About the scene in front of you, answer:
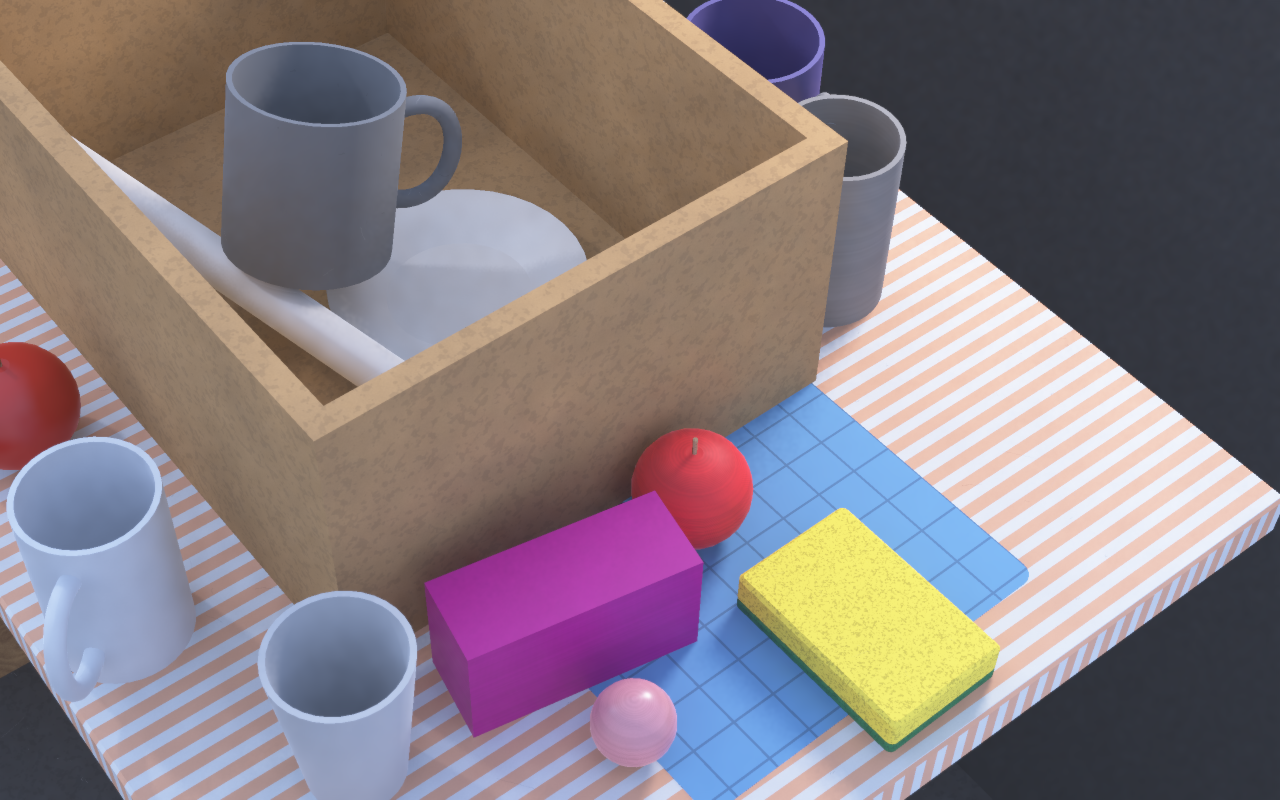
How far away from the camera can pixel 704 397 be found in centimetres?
97.8

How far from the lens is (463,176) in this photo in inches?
45.01

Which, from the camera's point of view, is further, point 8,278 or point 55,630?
point 8,278

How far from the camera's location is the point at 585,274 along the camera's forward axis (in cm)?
85.6

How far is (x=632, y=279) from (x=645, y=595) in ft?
0.471

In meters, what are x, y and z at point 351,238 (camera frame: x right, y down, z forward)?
(-0.147, -0.082, 0.985)

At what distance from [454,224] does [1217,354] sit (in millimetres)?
580

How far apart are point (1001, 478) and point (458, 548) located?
29.0cm

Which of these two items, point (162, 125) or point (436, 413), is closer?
point (436, 413)

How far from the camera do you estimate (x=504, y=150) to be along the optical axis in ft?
3.804

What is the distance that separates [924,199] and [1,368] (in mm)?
826

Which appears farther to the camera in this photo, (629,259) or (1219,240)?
(1219,240)

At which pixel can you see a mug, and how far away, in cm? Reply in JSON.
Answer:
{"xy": [109, 584], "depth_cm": 85.4}

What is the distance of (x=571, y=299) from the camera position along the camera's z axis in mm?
848

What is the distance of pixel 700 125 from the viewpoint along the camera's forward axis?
3.246 feet

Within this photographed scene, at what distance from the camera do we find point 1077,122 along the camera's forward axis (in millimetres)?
1371

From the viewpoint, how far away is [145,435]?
3.315ft

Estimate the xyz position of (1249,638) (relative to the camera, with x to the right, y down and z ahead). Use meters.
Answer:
(0.467, 0.183, 1.483)
